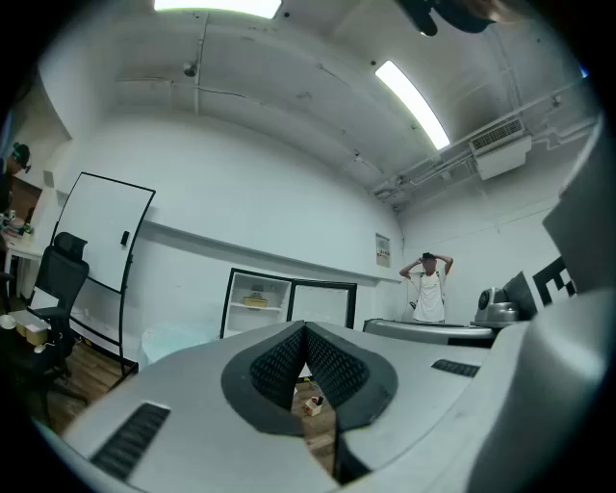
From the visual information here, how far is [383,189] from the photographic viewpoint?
245.7 cm

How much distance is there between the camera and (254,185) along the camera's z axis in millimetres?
1494

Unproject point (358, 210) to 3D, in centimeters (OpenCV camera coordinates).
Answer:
(80.8, -58.3, 225.2)

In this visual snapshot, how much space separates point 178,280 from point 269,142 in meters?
2.00

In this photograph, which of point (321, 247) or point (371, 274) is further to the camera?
point (371, 274)

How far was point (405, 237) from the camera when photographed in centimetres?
270.8

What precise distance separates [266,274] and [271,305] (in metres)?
0.32

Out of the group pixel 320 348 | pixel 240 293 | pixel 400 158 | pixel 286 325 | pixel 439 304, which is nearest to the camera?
pixel 320 348

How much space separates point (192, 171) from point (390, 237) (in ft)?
10.33

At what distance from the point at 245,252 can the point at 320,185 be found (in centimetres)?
134.7

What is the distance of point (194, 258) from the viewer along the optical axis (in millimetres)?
1178

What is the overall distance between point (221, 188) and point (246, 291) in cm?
107.5

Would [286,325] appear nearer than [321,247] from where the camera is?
Yes

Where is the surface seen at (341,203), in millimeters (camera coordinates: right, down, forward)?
(483, -635, 2084)

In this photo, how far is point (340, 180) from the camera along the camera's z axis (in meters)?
2.21

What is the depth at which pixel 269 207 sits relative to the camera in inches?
60.09

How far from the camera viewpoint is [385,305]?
2.24 m

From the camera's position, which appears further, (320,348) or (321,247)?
(321,247)

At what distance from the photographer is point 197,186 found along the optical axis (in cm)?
119.1

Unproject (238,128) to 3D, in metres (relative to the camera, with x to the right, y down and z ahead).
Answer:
(-0.953, -1.594, 1.530)

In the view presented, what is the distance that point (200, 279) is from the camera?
1.17m

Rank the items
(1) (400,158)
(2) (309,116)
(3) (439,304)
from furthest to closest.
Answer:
(1) (400,158) > (2) (309,116) > (3) (439,304)

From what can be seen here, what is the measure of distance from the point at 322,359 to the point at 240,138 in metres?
2.24
